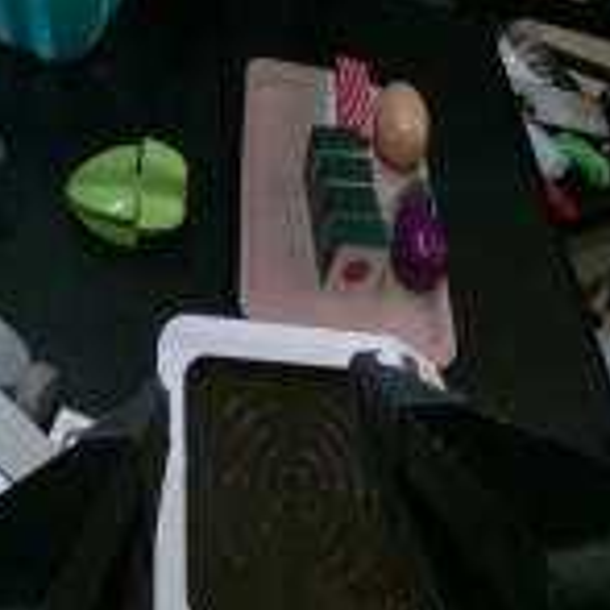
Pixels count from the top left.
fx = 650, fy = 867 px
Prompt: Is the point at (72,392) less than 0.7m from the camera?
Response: yes

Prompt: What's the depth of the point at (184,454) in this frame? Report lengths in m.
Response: ~0.28m

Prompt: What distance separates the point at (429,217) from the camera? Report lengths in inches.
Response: ~15in

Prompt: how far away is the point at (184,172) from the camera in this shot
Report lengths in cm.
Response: ~35cm

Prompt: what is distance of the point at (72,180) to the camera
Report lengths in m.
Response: ~0.33m

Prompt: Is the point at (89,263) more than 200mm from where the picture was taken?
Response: yes

